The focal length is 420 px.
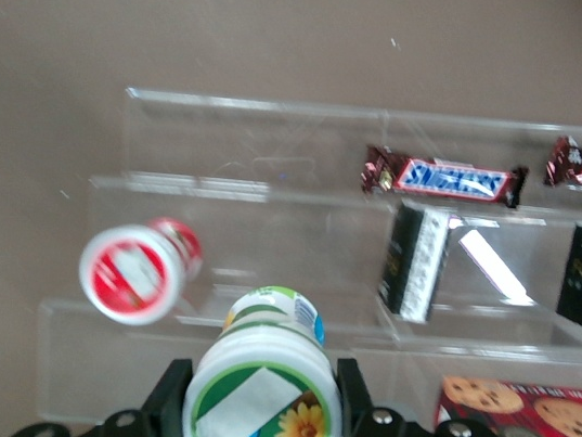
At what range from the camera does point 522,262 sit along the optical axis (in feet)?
1.34

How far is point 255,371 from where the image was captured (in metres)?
0.13

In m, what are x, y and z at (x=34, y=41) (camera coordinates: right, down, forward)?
(-0.241, -0.166, 0.393)

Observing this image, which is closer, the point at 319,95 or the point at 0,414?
the point at 319,95

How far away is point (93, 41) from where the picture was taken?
0.39 metres

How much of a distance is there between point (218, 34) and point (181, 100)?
0.07m

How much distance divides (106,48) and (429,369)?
390 mm

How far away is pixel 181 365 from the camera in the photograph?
13.7cm

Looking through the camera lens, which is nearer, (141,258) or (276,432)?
(276,432)

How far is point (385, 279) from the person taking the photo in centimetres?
30.2

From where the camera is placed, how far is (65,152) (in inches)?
15.83

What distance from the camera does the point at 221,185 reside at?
405 millimetres

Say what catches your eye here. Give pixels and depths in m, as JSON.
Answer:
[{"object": "green gum", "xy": [262, 410], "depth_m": 0.133}]

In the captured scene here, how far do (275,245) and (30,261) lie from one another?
244 mm

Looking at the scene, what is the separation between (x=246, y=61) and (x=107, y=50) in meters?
0.13

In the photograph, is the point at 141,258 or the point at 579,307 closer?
the point at 141,258

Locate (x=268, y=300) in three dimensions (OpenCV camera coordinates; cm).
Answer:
(-1.1, 3.9, 19.6)

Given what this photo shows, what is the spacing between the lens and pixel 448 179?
0.36m
